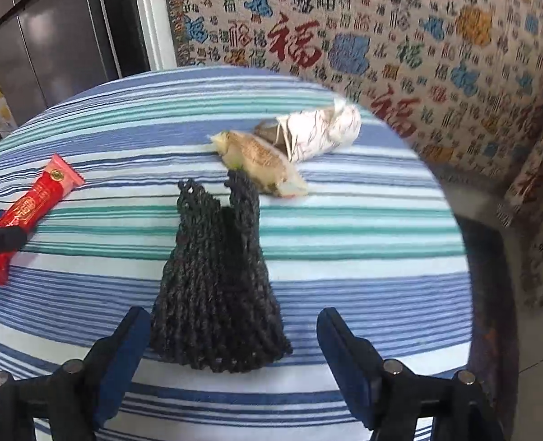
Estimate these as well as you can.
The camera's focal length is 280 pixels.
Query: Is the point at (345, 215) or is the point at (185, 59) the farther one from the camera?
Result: the point at (185, 59)
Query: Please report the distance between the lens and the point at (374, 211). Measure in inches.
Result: 8.4 in
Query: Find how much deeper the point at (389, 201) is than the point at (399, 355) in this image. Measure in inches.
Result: 3.3 in
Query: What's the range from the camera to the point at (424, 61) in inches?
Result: 18.0 in
